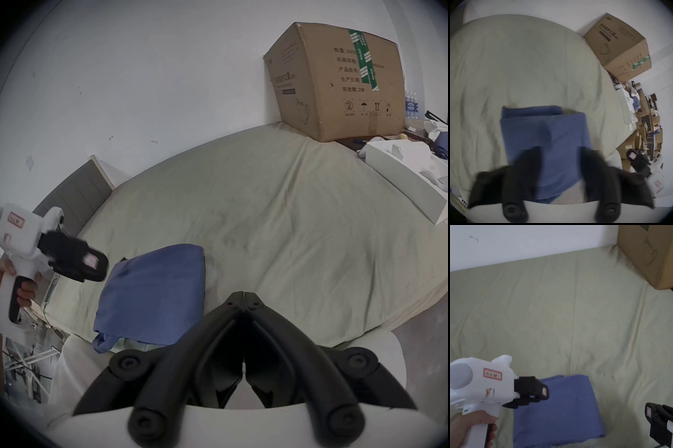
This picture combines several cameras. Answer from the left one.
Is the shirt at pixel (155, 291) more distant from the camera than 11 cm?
Yep.
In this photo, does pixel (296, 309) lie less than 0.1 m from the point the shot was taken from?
Nope.
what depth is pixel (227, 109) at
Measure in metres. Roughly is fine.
0.95 m.
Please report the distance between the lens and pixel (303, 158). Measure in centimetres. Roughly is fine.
45 cm.
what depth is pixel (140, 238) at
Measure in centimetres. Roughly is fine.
45 cm.
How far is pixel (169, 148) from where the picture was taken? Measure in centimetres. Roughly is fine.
114 cm.
